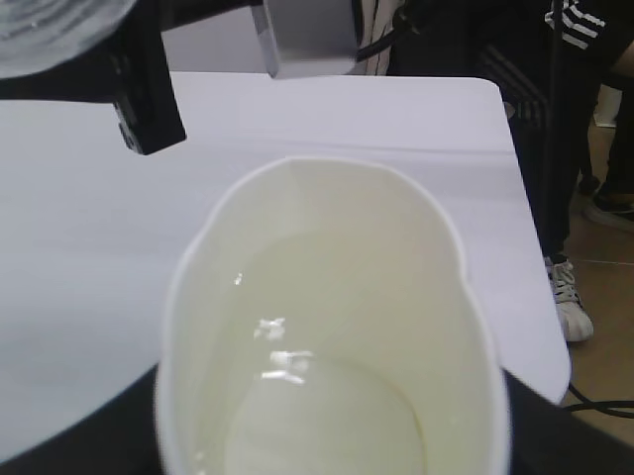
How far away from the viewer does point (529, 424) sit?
72 millimetres

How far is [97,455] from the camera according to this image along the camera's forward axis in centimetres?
6.5

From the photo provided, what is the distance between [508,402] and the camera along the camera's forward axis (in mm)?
78

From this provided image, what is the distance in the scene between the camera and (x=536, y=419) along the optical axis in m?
0.07

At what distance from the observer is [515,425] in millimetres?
72

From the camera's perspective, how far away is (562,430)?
0.07m

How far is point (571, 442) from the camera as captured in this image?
6.7 cm

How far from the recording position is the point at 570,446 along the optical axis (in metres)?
0.07
